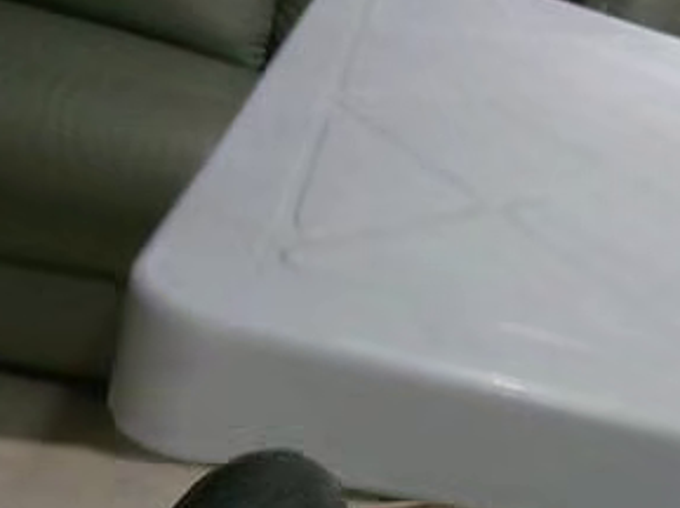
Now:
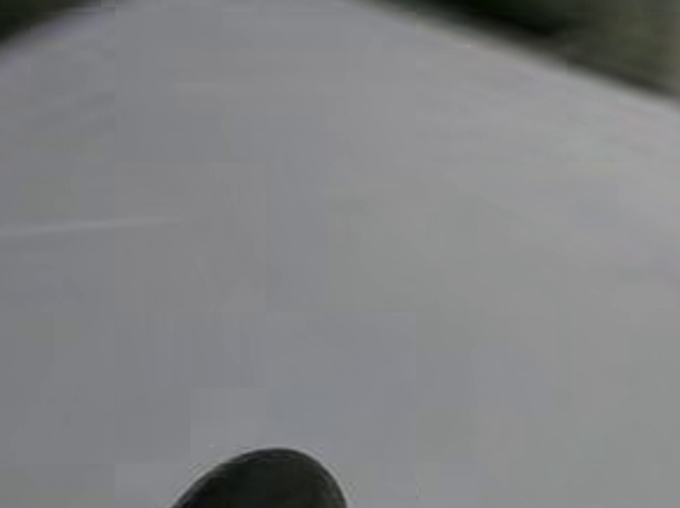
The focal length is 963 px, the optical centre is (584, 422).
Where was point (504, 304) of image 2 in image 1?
[661, 152]
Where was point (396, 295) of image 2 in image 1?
[603, 142]
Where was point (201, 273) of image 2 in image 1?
[502, 123]
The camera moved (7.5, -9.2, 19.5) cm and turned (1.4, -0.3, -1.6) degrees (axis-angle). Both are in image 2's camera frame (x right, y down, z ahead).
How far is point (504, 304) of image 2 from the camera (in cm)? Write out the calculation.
In image 1: (661, 152)
Lens distortion: small
Corrected for the turn = (661, 152) rotated by (-1.4, 0.3, 1.6) degrees = (673, 179)
Disparity in x = 673 - 504 = 169 px
Pixels from centre = 673 - 584 = 89 px
Depth = (focal length · move right - pixels from centre · move ahead) / disparity = (963 · 7.5 - 89 · 19.5) / 169 = (7222.5 - 1735.5) / 169 = 5487 / 169 = 32.5 cm
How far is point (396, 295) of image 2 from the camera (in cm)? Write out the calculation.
In image 1: (603, 142)
Lens distortion: small
Corrected for the turn = (603, 142) rotated by (-1.4, 0.3, 1.6) degrees = (615, 168)
Disparity in x = 615 - 396 = 219 px
Pixels from centre = 615 - 584 = 31 px
Depth = (focal length · move right - pixels from centre · move ahead) / disparity = (963 · 7.5 - 31 · 19.5) / 219 = (7222.5 - 604.5) / 219 = 6618 / 219 = 30.2 cm
